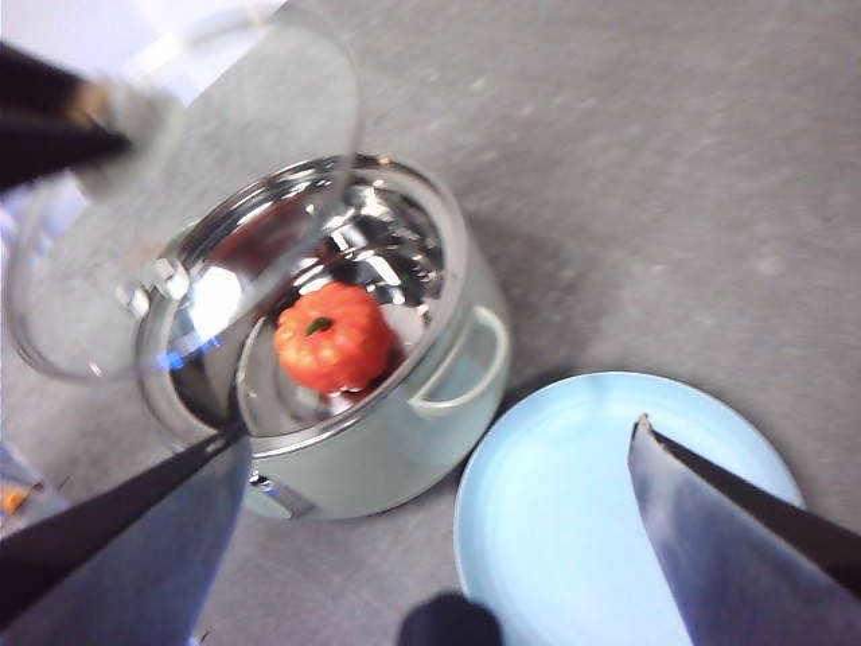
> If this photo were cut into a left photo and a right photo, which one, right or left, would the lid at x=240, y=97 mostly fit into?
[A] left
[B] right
[A]
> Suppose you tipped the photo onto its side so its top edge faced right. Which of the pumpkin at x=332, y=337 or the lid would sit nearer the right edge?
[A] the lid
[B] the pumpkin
[A]
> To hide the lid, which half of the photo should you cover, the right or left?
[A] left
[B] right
[A]
